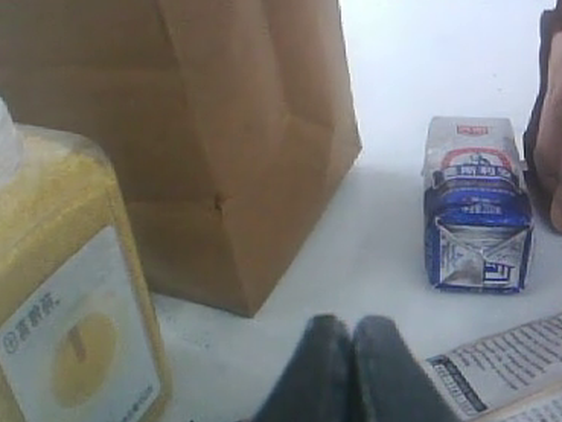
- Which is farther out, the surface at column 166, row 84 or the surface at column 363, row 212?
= surface at column 363, row 212
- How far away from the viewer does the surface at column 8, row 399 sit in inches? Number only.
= 9.6
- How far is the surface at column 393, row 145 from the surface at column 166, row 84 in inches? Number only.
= 8.7
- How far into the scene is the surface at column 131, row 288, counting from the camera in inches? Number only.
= 11.5
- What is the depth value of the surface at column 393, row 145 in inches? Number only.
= 19.0
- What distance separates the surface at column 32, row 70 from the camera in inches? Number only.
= 12.5
